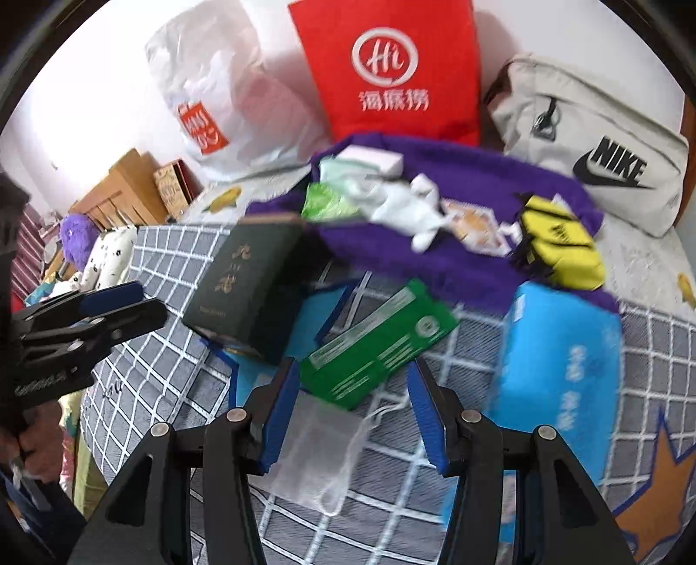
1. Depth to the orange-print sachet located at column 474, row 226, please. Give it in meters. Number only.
0.229
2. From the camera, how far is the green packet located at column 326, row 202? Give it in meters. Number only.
0.268
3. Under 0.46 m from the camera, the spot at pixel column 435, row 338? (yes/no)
Yes
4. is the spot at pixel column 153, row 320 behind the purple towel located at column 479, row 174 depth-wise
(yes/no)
No
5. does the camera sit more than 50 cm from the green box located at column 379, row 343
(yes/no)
No
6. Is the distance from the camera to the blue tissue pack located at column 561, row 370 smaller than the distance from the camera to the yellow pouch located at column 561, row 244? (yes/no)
Yes
